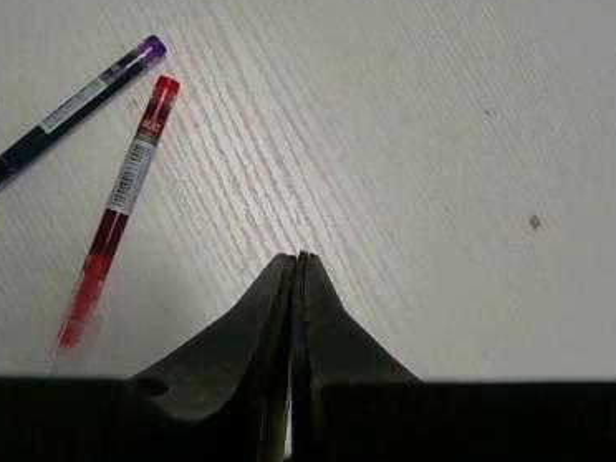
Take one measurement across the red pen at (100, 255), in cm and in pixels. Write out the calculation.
Actual size ≈ 11.6 cm
Edge pixels: (63, 353), (169, 78)
Size in pixels = √((169 - 63)² + (353 - 78)²) = 295 px
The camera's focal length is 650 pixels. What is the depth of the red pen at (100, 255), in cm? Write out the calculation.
Distance from the camera = focal length × actual size / size in pixels = 650 × 11.6 / 295 = 25.6 cm
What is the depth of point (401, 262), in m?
0.286
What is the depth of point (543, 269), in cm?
30.2
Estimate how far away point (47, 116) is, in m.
0.253
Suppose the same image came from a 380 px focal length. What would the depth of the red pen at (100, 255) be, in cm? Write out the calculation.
Distance from the camera = focal length × actual size / size in pixels = 380 × 11.6 / 295 = 14.9 cm
